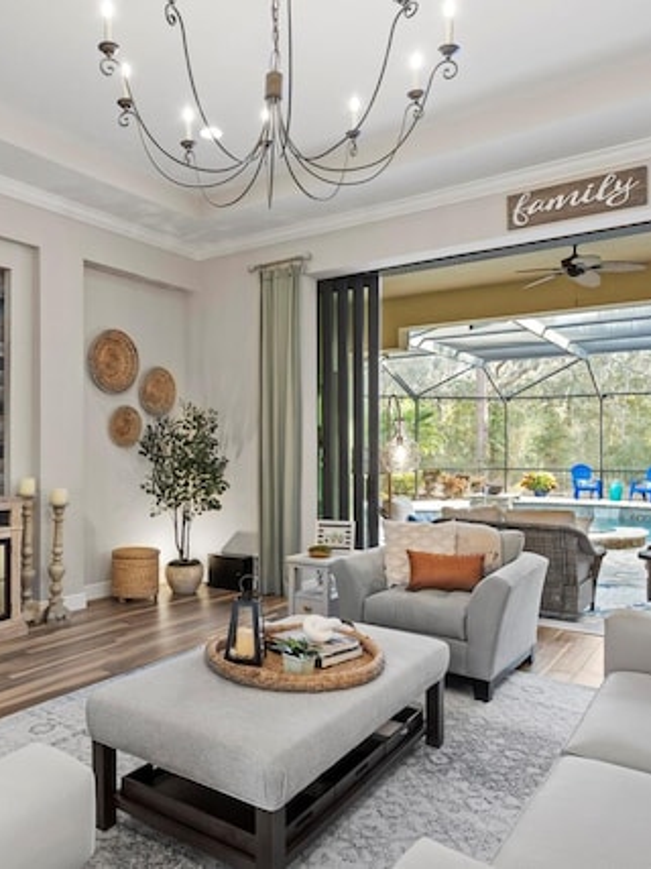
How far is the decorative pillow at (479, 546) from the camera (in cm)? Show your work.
Edges: (484, 524), (484, 573)
Actual span ≈ 27.2 cm
Span in pixels = 573 − 524 = 49 px
Focal length ≈ 700 px
Depth = focal length × actual span ÷ span in pixels = 700 × 27.2 ÷ 49 = 388.6 cm
